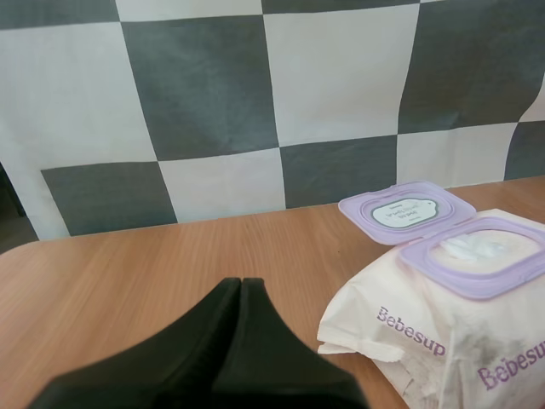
### When you look at this photo, can you tell me which of the two, the point at x=360, y=135 or the point at x=448, y=240, is positioned farther away from the camera that took it?
point at x=360, y=135

### Compute the depth of the point at x=530, y=135 in camera coordinates. [cm] Roughly is fine. Number only.
43

### dist the point at x=387, y=80 to the point at x=229, y=108 in cm? Roughly is fine. Number only.
19

### Please report the distance between the lens and the point at x=334, y=146. [cm] Roughly is fine. Number only.
43

### Who's farther from the camera here, the point at x=387, y=80 or the point at x=382, y=164?
point at x=382, y=164

### how far apart the point at x=382, y=164 and the point at x=448, y=240
[cm] Roughly is fine. Number only.
22

